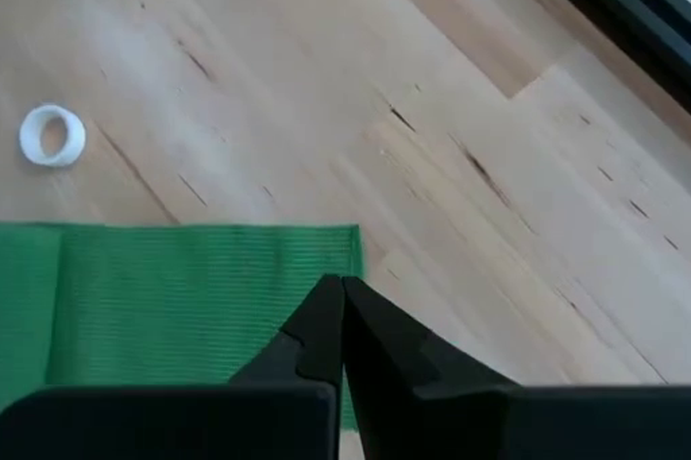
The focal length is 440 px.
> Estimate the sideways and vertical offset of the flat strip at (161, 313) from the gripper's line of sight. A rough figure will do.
Left: 3 inches, down: 3 inches.
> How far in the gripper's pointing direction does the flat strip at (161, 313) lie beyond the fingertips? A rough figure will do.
4 inches.
